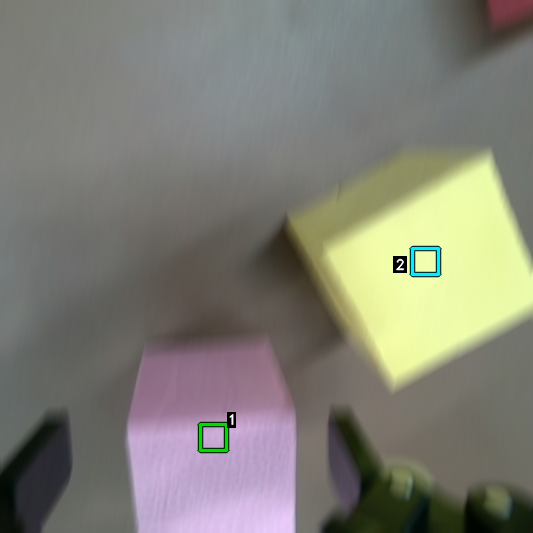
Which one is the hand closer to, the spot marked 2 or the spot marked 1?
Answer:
spot marked 1
